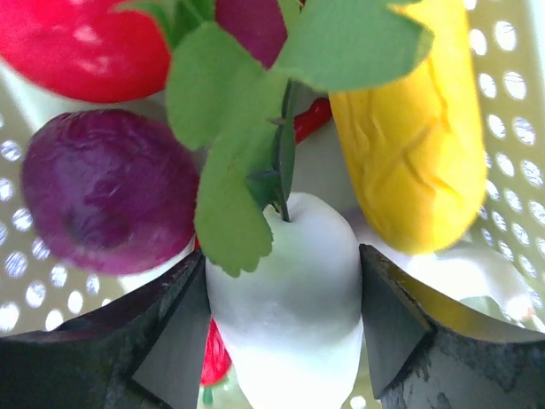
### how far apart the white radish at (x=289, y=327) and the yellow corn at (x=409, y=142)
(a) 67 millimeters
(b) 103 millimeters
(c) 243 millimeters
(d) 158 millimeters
(a) 67 millimeters

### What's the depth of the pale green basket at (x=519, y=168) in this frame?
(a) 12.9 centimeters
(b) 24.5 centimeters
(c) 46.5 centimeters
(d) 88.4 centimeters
(a) 12.9 centimeters

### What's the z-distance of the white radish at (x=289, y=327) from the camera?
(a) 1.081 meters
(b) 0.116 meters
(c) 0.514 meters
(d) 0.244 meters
(b) 0.116 meters

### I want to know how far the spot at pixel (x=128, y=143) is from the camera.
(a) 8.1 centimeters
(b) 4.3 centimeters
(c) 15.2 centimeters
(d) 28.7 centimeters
(c) 15.2 centimeters

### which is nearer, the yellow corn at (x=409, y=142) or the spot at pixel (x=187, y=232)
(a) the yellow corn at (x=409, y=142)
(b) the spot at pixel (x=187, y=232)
(a) the yellow corn at (x=409, y=142)

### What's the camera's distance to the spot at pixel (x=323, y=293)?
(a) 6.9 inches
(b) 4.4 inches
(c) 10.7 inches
(b) 4.4 inches

